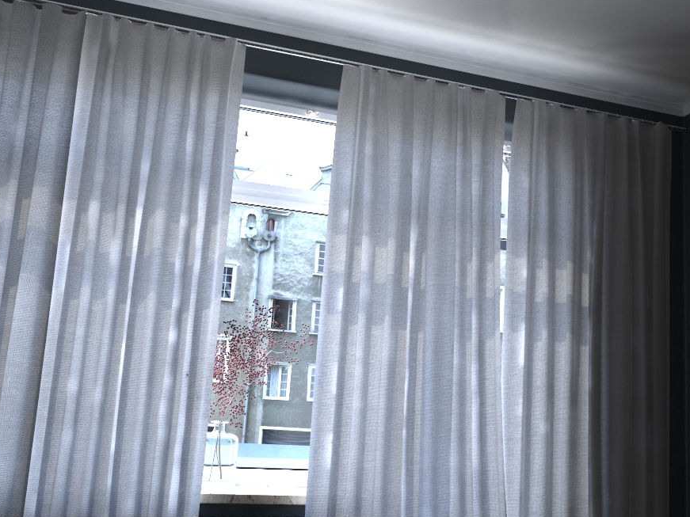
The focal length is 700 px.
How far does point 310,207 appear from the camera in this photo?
3481 millimetres

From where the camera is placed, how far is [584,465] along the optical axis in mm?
3233

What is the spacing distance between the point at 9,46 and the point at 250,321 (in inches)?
60.5

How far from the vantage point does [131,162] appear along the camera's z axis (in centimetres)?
291

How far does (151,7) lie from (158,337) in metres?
1.52

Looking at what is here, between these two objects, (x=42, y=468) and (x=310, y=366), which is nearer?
(x=42, y=468)

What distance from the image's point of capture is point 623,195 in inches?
139

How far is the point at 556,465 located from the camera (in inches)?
126

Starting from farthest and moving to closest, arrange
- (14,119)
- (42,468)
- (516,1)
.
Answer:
(516,1) → (14,119) → (42,468)

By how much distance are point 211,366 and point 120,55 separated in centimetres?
134

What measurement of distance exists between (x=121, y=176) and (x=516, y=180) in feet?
5.98

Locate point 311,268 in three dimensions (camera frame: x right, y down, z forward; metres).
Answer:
(-0.16, 0.05, 3.46)

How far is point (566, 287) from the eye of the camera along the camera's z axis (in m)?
3.37

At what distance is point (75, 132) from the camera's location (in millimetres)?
2869

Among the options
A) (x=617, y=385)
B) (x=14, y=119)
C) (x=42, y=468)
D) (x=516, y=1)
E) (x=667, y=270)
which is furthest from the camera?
(x=667, y=270)

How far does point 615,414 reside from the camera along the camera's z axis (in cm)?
335

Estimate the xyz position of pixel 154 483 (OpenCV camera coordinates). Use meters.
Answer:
(-0.75, 0.88, 2.74)

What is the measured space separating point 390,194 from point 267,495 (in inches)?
56.3

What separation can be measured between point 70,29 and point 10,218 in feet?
2.71

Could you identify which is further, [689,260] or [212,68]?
[689,260]

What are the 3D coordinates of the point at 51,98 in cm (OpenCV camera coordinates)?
(-120, -65, 290)

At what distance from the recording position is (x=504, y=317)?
330 cm

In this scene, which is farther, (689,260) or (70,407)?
(689,260)
